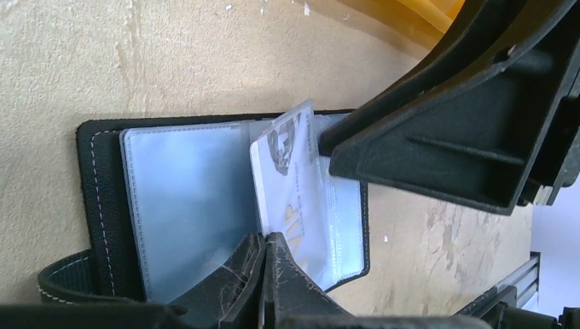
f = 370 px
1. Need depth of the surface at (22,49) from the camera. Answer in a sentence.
From the viewpoint of this photo, the surface at (22,49) is 107 millimetres away.
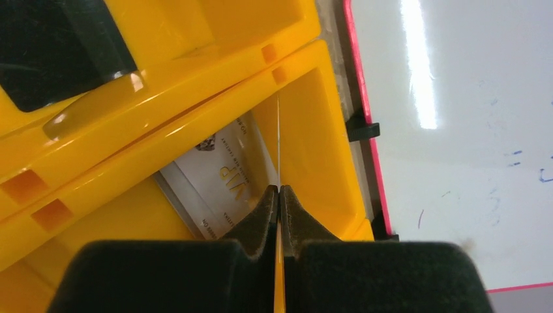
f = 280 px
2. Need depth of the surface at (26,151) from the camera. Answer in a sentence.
From the viewpoint of this photo, the surface at (26,151) is 79 millimetres away.
